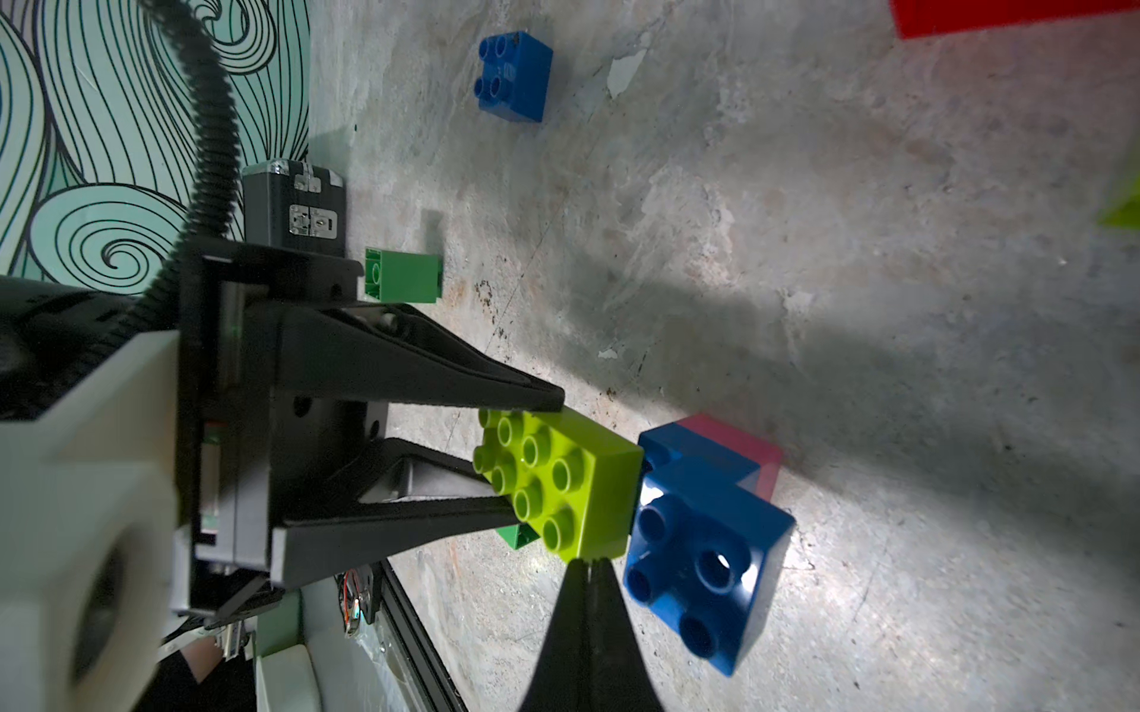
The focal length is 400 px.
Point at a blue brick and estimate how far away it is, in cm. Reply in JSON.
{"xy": [516, 57], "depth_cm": 19.2}
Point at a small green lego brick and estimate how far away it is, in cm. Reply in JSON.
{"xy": [552, 461], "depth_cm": 11.6}
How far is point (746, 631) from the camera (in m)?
0.08
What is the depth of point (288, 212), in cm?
40.1
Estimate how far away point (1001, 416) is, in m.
0.10
